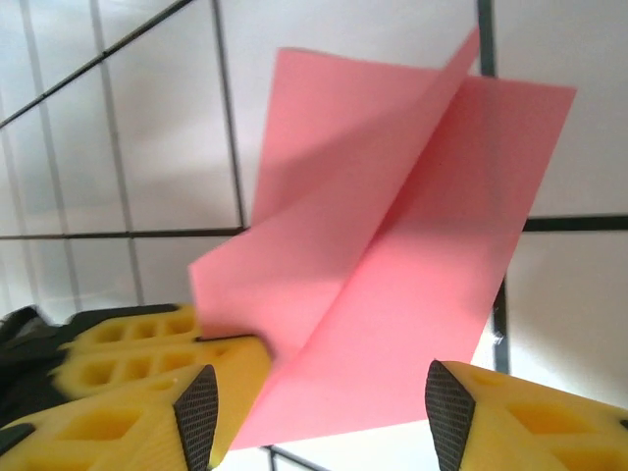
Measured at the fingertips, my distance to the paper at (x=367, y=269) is 1.8 inches.
